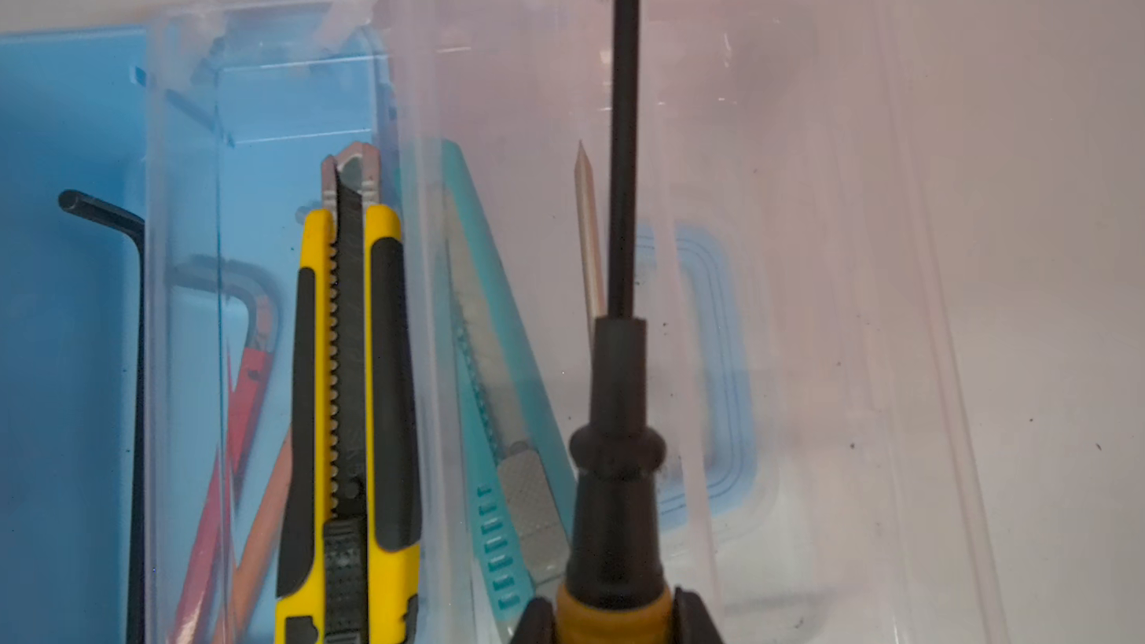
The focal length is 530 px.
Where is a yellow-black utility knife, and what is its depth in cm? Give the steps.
Position in the image: (350, 530)
Edge pixels: (292, 438), (415, 444)
Size in pixels = sqrt((415 - 292)^2 + (444 - 438)^2) = 123 px
Physical size ≈ 3.6 cm
Depth = focal length * physical size / size in pixels = 530 * 3.6 / 123 = 15.5 cm
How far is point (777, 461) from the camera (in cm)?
24.8
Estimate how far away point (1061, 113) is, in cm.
27.6
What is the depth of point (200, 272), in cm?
25.0
